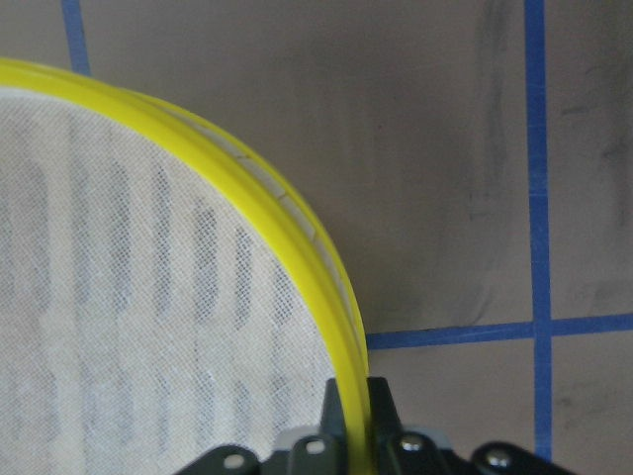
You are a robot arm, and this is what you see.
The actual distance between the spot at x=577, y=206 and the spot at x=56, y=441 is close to 26.7 centimeters.
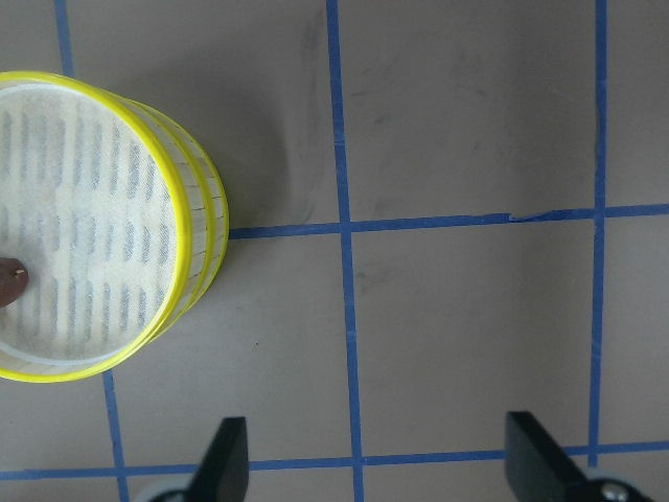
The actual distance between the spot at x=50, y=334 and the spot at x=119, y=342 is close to 5.3 centimeters.
